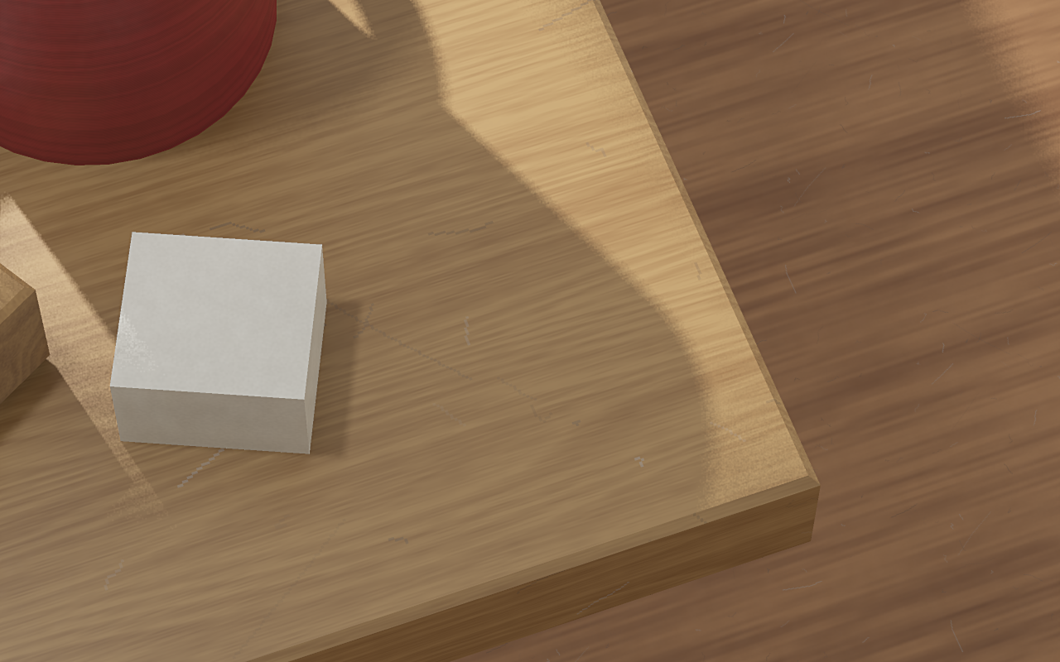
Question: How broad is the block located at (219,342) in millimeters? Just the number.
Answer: 40

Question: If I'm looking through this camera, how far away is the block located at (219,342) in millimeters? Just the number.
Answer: 714

